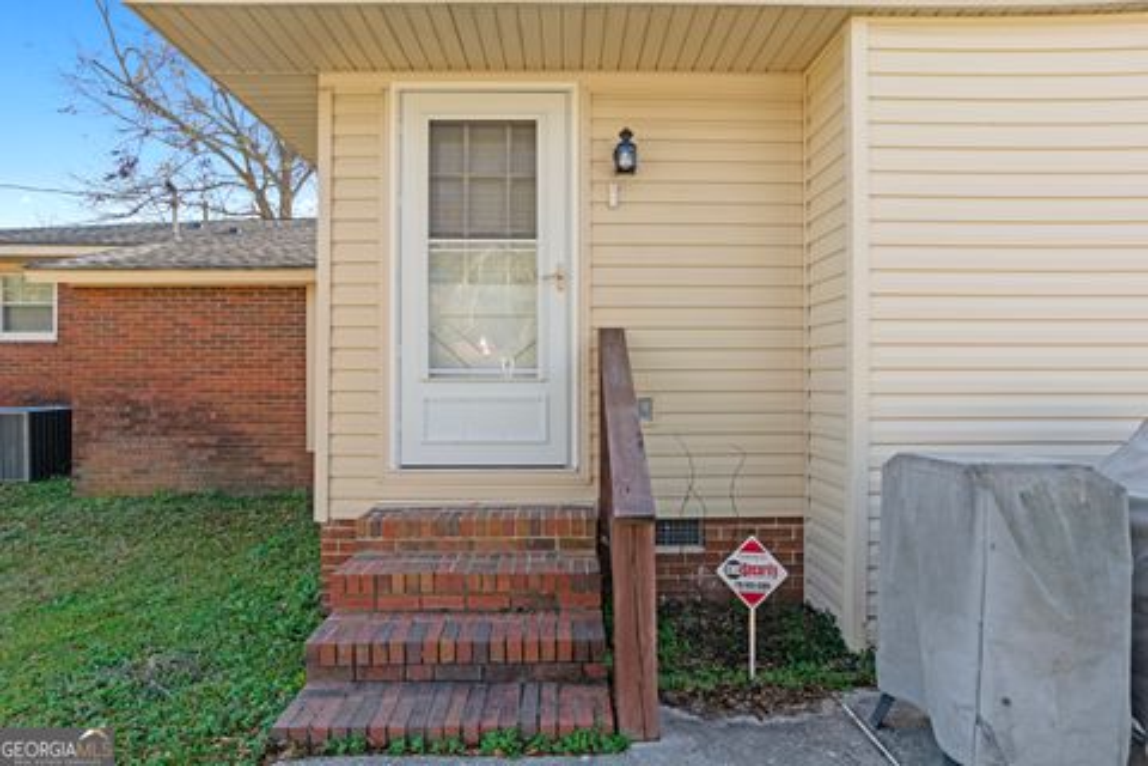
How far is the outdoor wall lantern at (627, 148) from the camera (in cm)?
432.4
